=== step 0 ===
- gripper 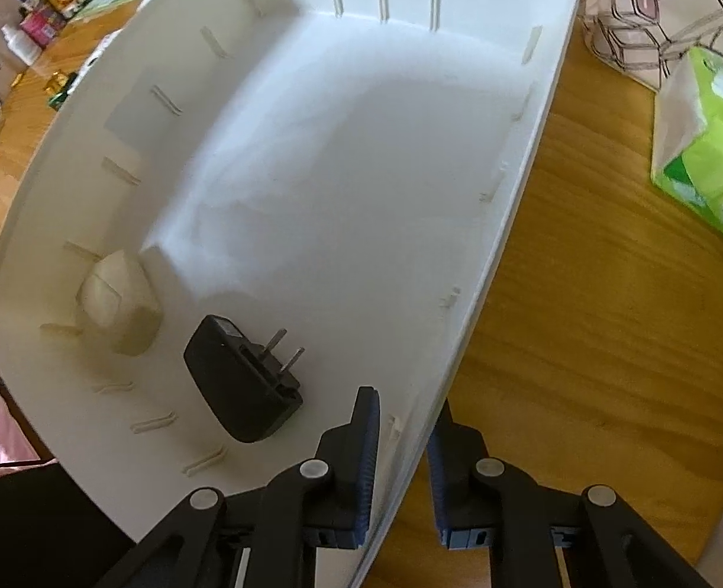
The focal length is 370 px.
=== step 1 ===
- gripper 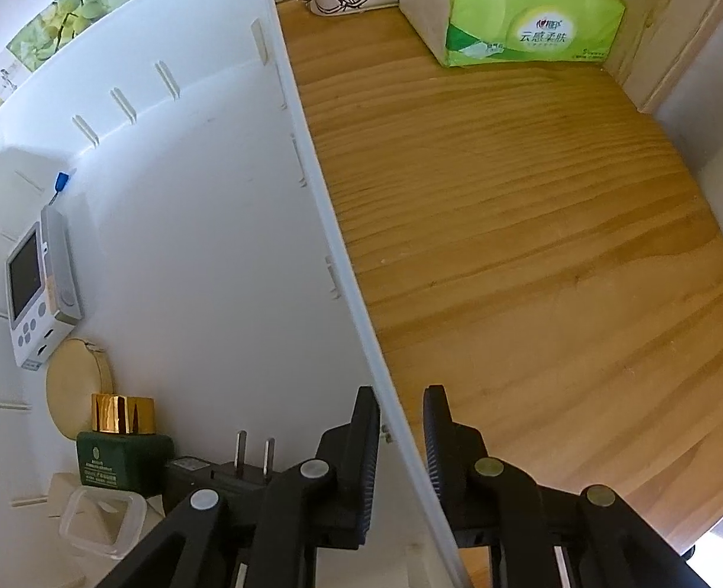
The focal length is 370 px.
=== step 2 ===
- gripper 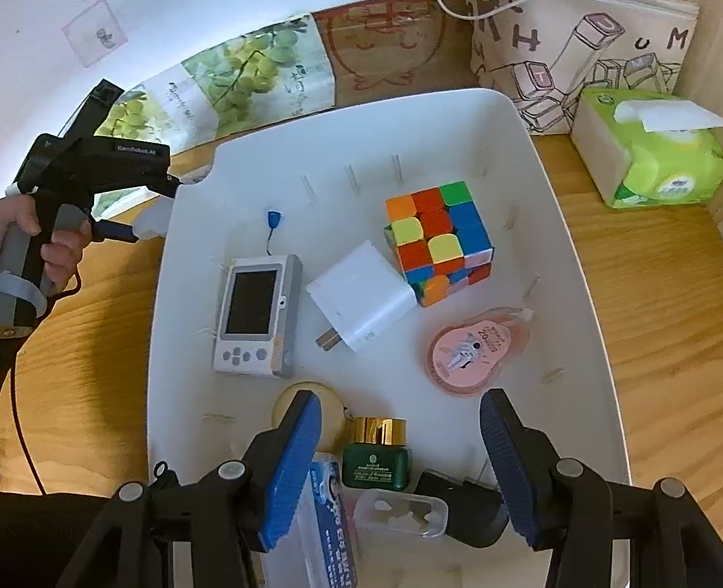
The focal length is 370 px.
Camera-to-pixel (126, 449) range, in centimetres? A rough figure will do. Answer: Approx. 29 cm.
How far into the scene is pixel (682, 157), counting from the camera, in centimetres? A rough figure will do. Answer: Approx. 19 cm.
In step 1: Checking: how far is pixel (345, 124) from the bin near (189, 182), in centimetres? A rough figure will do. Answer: Approx. 11 cm.
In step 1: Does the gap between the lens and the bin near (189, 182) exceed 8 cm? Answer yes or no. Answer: Yes.
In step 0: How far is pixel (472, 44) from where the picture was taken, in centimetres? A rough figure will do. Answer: Approx. 19 cm.
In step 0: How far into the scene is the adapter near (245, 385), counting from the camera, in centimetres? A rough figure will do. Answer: Approx. 15 cm.
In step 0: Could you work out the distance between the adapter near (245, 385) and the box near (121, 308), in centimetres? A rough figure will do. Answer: Approx. 9 cm.
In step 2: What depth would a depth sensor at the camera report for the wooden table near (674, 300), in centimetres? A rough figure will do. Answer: Approx. 22 cm.
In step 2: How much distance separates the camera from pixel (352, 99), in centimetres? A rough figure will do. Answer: Approx. 42 cm.
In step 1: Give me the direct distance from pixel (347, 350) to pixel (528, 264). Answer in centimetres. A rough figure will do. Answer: Approx. 12 cm.
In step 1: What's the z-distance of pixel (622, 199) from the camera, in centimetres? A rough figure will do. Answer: Approx. 20 cm.
